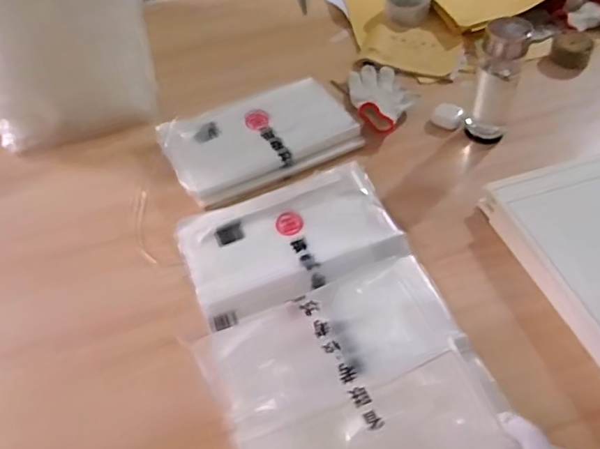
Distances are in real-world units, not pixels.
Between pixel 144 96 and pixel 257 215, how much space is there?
13.15 inches

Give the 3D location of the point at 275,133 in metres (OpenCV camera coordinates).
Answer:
(-0.041, -0.150, 0.891)

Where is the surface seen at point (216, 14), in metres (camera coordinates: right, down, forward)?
(-0.192, -0.484, 1.251)

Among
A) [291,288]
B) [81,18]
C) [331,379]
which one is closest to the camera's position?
[331,379]

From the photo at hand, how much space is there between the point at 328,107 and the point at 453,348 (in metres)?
0.48

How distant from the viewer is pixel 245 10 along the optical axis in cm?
124.9

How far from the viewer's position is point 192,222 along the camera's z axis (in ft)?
2.62

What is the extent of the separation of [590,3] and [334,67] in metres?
0.53

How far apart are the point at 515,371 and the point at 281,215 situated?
379 millimetres

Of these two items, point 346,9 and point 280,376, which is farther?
point 346,9

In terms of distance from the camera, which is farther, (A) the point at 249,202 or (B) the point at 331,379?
(A) the point at 249,202

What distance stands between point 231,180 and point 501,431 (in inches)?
20.05

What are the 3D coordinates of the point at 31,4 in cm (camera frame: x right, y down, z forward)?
(-38.3, -31.5, 77.5)

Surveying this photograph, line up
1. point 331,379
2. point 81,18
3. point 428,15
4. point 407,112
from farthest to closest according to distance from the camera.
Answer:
point 428,15, point 407,112, point 81,18, point 331,379

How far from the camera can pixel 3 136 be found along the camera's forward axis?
93.0cm

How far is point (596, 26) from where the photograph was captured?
1060 millimetres

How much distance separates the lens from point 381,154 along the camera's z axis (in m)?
0.90

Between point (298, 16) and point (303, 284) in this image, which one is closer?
point (303, 284)

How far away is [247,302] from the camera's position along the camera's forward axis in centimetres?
71.6

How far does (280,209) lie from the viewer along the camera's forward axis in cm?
81.9

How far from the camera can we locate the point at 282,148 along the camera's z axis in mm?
862

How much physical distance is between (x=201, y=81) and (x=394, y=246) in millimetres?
599

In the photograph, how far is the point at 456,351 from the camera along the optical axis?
0.61 meters
